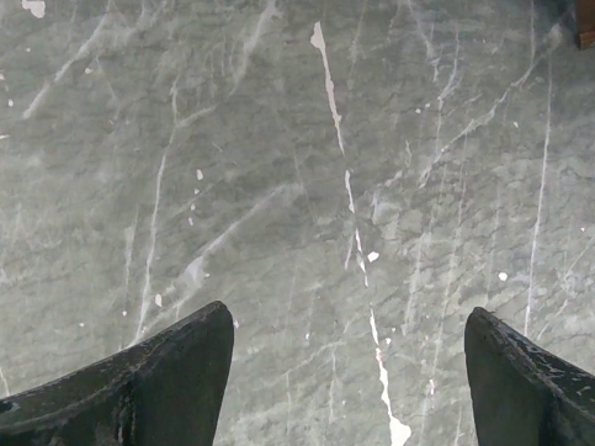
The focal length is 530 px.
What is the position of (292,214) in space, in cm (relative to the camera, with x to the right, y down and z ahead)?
(-0.2, -0.5, 36.4)

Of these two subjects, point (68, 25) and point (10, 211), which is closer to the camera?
point (10, 211)

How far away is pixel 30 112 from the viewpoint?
333 mm

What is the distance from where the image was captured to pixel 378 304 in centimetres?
36.8

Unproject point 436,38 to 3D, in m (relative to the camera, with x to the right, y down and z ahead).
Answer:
(0.113, -0.149, 0.425)

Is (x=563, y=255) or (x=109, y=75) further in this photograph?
(x=563, y=255)

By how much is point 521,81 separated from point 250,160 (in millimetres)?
250

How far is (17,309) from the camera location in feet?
1.022

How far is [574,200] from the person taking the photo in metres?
0.435

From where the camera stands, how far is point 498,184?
1.365 feet

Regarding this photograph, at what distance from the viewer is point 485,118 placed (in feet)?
1.392

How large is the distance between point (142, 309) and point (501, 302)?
260 mm

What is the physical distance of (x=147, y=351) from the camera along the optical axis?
0.109 m

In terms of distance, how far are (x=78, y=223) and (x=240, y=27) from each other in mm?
169

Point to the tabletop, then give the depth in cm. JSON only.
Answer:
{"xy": [217, 134], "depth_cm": 36.1}

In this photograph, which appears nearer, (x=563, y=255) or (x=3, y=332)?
(x=3, y=332)

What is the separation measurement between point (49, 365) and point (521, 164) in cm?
36.6

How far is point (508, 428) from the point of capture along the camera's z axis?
3.79 inches
